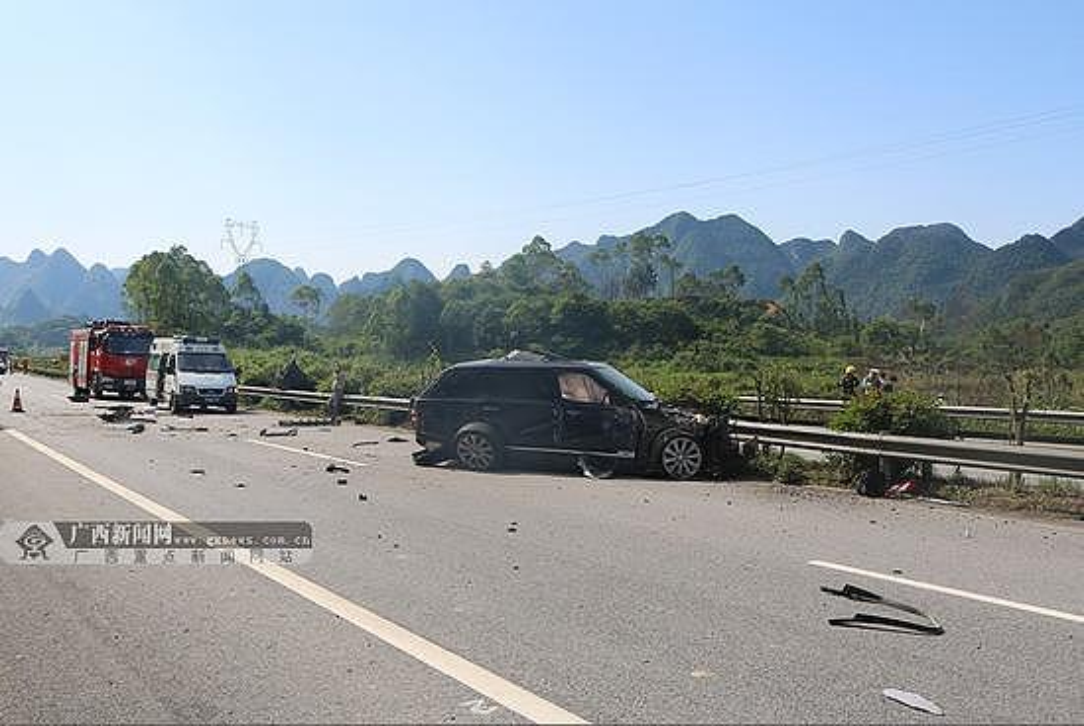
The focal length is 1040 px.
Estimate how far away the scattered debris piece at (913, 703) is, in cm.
477.7
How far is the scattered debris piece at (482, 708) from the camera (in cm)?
472.7
